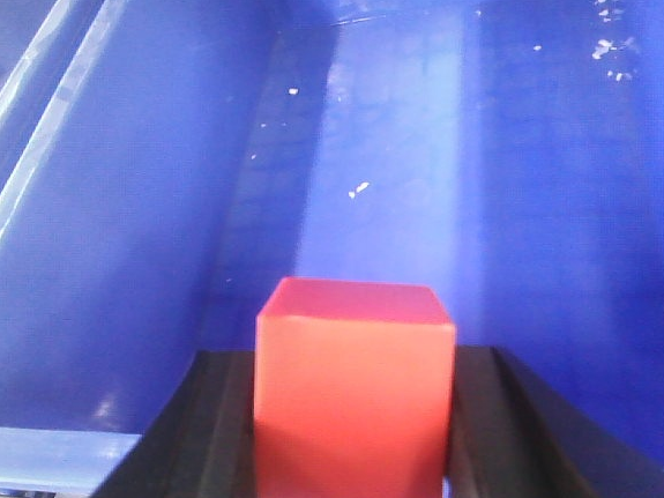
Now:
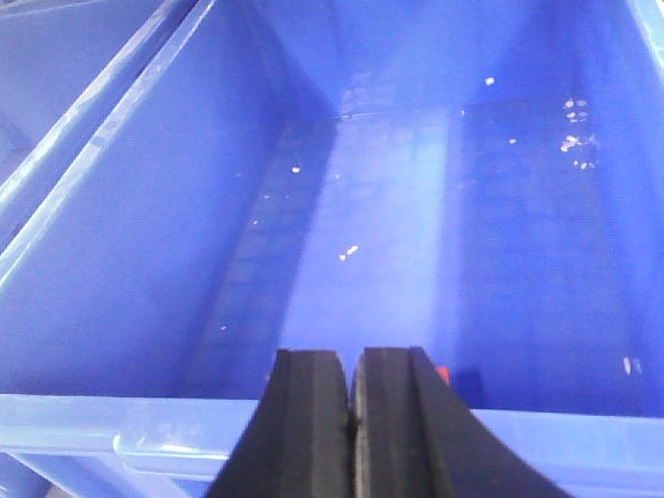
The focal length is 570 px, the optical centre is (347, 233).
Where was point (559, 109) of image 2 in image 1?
[590, 6]
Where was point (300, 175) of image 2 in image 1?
[299, 97]
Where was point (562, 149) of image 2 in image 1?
[594, 56]
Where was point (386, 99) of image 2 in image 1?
[390, 1]
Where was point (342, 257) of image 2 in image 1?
[351, 194]
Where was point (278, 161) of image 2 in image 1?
[273, 81]
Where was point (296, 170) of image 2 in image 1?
[293, 91]
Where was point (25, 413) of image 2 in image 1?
[17, 452]
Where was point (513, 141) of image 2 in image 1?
[538, 48]
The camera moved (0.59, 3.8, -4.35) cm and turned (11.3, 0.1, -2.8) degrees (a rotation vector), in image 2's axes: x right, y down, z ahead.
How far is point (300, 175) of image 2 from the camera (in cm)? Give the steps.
Match in image 1: (299, 97)
Lens distortion: small
Without the rotation = (299, 97) rotated by (-11.3, -0.1, 2.8) degrees = (303, 210)
Shift in y = 210 - 175 = 35 px
Pixels from centre = 210 - 233 = -23 px
Depth = (focal length * move down - pixels from centre * move ahead) / shift = (570 * 3.8 - (-23) * (-4.35)) / 35 = (2166 - 100.05) / 35 = 2065.95 / 35 = 59.0 cm
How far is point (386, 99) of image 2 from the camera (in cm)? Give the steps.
Match in image 1: (390, 1)
Lens distortion: small
Without the rotation = (390, 1) rotated by (-11.3, -0.1, 2.8) degrees = (395, 126)
Shift in y = 126 - 99 = 27 px
Pixels from centre = 126 - 233 = -107 px
Depth = (focal length * move down - pixels from centre * move ahead) / shift = (570 * 3.8 - (-107) * (-4.35)) / 27 = (2166 - 465.45) / 27 = 1700.55 / 27 = 63.0 cm
